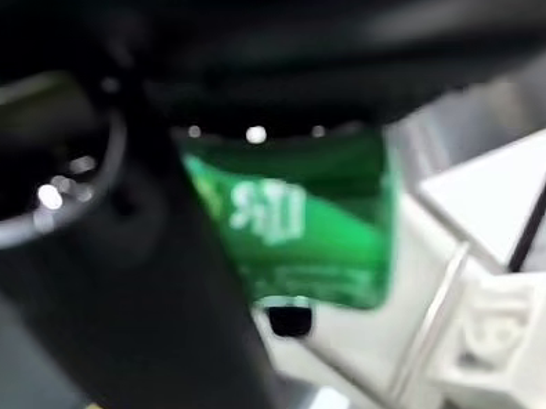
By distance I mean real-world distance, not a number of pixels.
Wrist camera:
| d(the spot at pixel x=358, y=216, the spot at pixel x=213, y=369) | 0.04 meters. |
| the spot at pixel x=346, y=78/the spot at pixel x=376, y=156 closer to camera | The spot at pixel x=346, y=78. |
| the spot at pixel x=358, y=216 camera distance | 0.09 meters. |
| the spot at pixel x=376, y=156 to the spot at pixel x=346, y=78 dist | 0.03 meters. |
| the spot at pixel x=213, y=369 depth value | 0.08 meters. |
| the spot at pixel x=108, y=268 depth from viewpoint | 0.06 meters. |
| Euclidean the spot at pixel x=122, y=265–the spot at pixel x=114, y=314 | 0.01 meters. |
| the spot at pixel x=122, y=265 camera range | 0.06 meters. |
